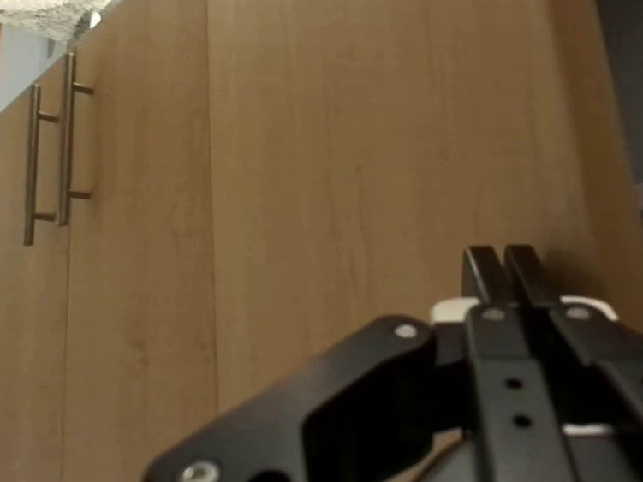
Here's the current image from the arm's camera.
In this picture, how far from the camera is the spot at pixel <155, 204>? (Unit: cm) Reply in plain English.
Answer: I'd estimate 58.7 centimeters.
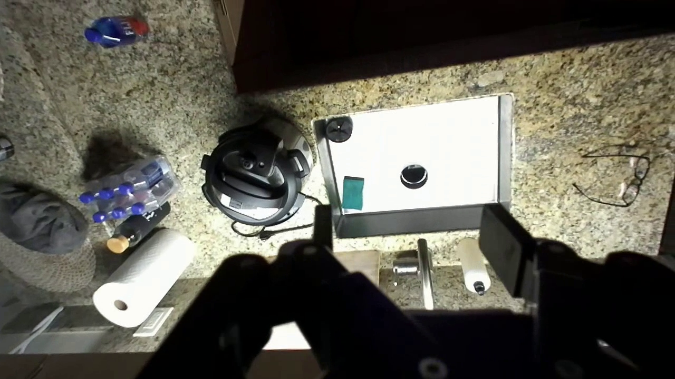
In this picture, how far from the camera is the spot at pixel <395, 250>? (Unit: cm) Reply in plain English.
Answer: I'd estimate 120.9 centimeters.
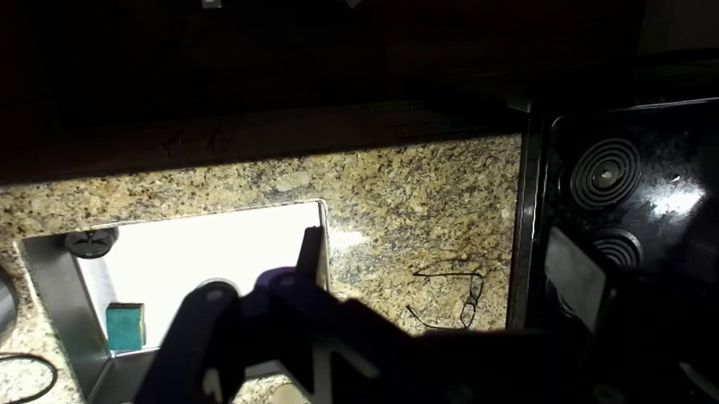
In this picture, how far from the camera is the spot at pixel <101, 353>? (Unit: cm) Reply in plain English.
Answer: I'd estimate 92.4 centimeters.
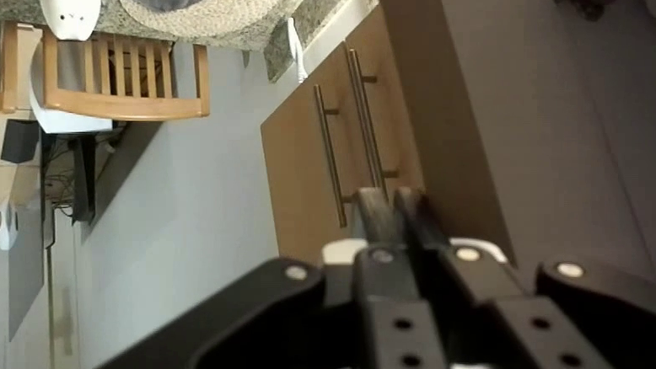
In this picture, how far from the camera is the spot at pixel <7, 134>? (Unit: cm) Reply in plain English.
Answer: I'd estimate 286.6 centimeters.
